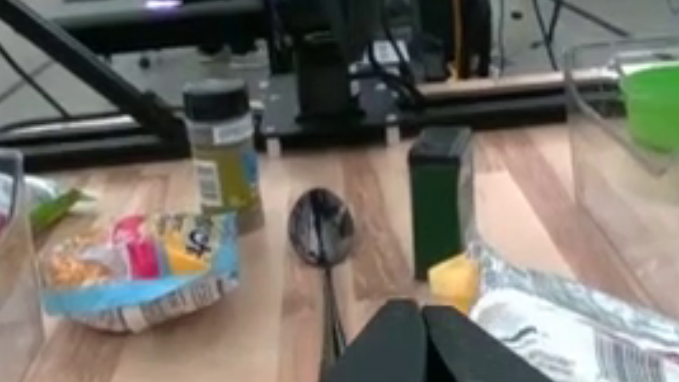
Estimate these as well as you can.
Question: Estimate how far point x=451, y=342 lies from point x=240, y=11 in the physical scene. Tell me briefly.
Answer: It's about 114.1 centimetres.

Question: From where the camera is, is point x=451, y=342 the more distant one compared to point x=314, y=194? Answer yes or no.
Answer: No

Question: Tell me the depth offset from point x=578, y=291 to point x=395, y=261. Tell me briefly.
Answer: It's 18.0 centimetres deeper.

